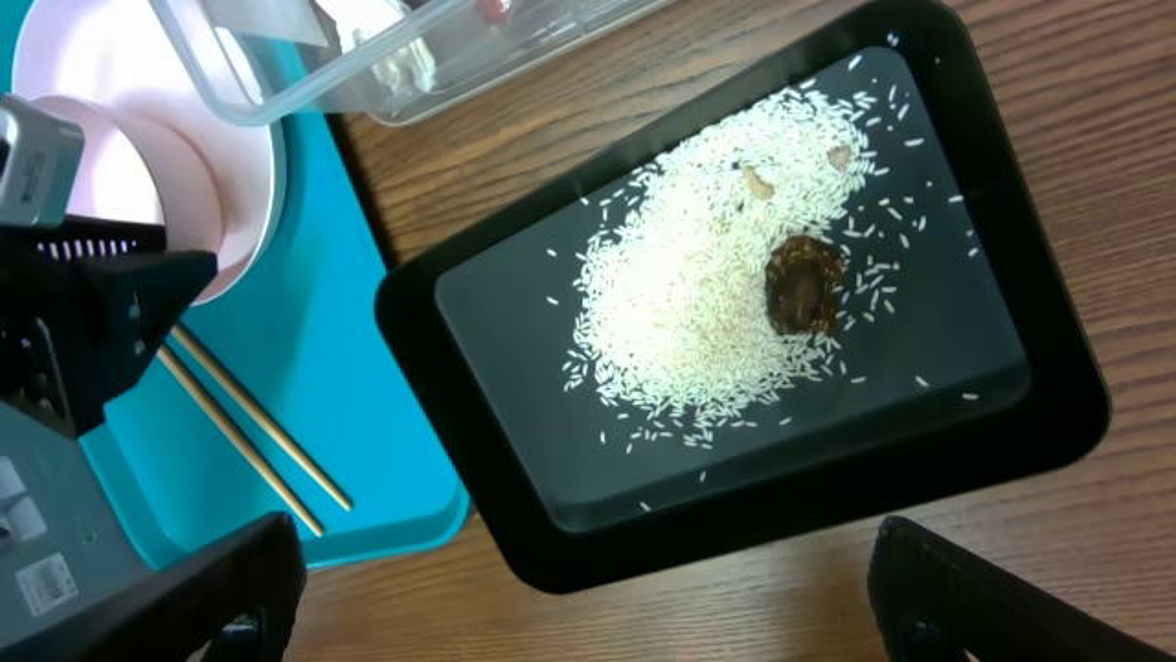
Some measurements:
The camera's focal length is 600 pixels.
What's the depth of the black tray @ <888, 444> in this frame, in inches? 10.8 inches.
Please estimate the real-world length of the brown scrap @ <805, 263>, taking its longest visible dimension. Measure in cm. 4.3 centimeters.
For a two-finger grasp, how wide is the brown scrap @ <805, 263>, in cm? 3.0 centimeters.
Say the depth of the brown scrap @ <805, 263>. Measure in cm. 26.2 centimeters.
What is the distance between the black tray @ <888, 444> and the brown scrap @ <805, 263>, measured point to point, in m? 0.094 meters.
